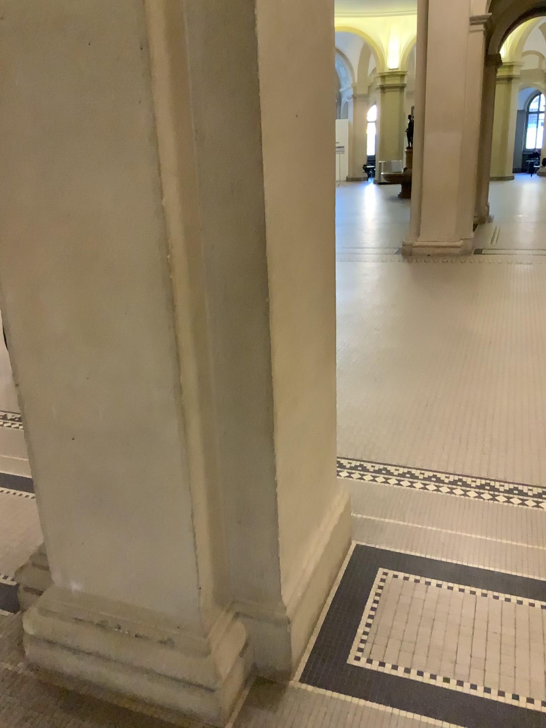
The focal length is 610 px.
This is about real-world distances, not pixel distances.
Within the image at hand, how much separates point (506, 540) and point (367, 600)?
2.29 feet

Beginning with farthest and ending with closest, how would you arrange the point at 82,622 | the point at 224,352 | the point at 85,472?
the point at 82,622 → the point at 85,472 → the point at 224,352

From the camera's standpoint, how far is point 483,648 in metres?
1.96

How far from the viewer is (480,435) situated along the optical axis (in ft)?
11.2

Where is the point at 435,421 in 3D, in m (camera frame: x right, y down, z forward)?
(0.97, 0.39, 3.61)

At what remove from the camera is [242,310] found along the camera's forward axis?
63.3 inches

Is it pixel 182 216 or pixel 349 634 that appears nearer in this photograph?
pixel 182 216

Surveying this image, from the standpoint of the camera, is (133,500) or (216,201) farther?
(133,500)

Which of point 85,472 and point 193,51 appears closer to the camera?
point 193,51

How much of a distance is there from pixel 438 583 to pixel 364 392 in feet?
6.11

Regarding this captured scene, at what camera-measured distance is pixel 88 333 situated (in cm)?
158

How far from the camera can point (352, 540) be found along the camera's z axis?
2535 millimetres

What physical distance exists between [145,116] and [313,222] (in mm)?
706

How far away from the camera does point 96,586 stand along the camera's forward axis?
73.9 inches

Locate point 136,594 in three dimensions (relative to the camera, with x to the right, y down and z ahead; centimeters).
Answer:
(-41, 72, 182)

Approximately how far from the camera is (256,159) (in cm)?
151

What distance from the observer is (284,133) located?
1595 mm

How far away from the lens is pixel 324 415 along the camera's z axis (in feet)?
7.09

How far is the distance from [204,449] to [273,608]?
0.57m

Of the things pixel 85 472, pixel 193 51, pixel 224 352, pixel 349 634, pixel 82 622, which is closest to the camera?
pixel 193 51

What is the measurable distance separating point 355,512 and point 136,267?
67.9 inches

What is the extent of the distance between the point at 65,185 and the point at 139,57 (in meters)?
0.35

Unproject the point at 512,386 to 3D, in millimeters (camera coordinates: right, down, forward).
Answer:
(1618, 207, 4086)
